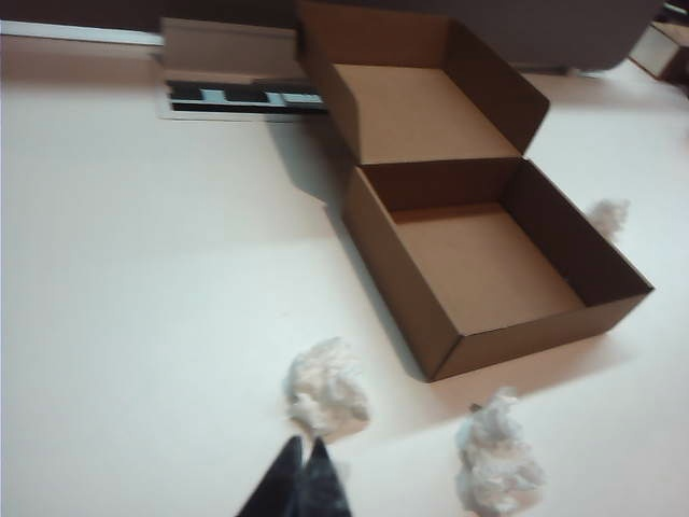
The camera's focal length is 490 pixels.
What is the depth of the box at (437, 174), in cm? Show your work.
Real span ≈ 22.7 cm
Edges: (346, 222), (542, 119)
Apparent span = √((542 − 346)² + (222 − 119)²) = 221 px
Depth = focal length × real span / apparent span = 490 × 22.7 / 221 = 50.3 cm
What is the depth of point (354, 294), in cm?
40.7
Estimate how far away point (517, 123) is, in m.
0.517
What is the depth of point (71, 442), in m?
0.279
